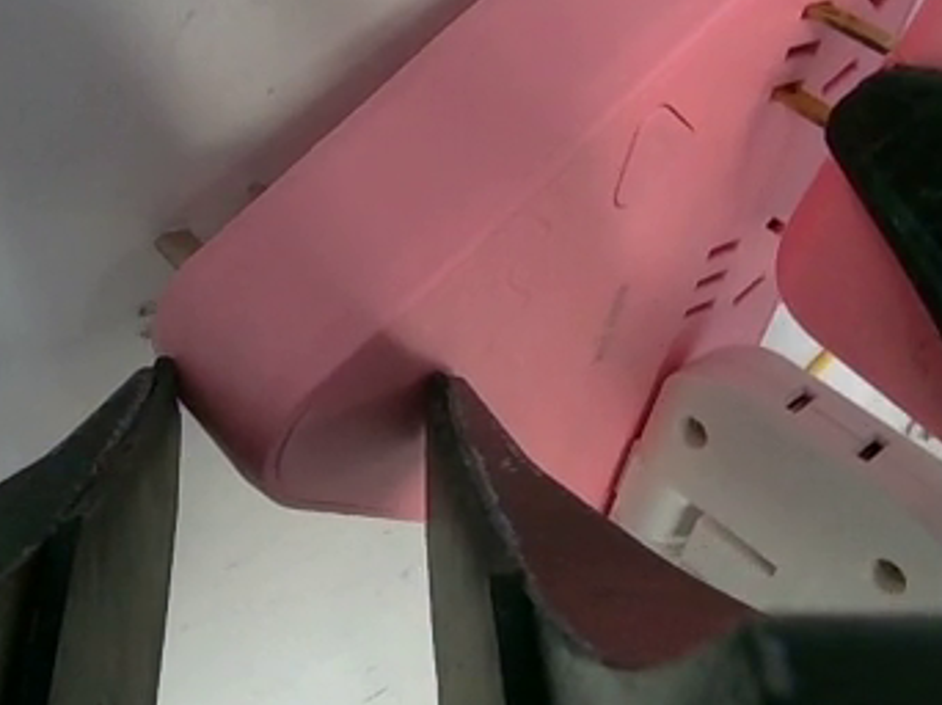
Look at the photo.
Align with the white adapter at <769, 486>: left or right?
Right
